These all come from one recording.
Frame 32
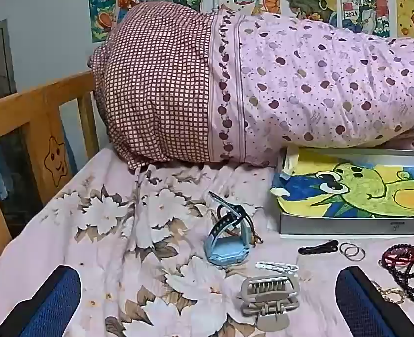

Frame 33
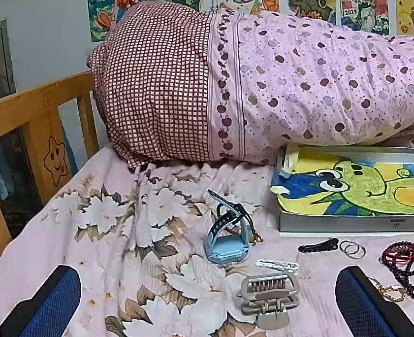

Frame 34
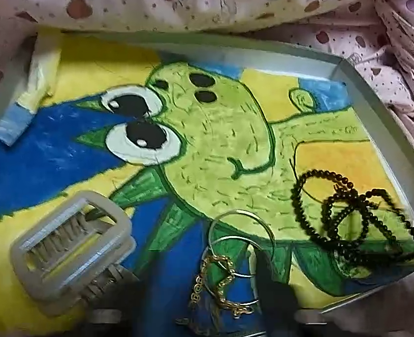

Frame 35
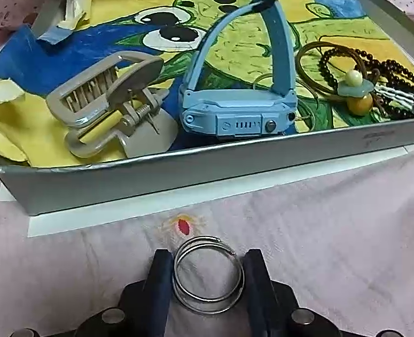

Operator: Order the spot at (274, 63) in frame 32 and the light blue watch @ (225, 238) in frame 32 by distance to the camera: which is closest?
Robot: light blue watch @ (225, 238) in frame 32
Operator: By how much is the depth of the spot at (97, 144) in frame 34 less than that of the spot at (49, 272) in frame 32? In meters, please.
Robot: 0.126
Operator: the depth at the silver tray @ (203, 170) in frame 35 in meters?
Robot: 0.129
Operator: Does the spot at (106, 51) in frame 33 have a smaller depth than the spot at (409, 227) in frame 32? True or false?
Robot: False.
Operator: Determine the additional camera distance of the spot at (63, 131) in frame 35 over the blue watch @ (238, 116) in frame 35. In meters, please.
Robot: 0.024
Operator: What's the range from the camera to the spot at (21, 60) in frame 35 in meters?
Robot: 0.147
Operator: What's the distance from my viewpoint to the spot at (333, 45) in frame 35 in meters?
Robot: 0.209
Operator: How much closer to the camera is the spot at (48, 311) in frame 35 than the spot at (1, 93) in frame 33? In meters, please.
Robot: 1.161
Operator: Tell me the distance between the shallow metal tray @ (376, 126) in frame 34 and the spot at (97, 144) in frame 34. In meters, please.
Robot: 0.276
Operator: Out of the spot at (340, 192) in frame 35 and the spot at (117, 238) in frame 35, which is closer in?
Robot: spot at (117, 238) in frame 35
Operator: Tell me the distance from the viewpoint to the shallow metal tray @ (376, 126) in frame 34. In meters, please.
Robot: 0.289
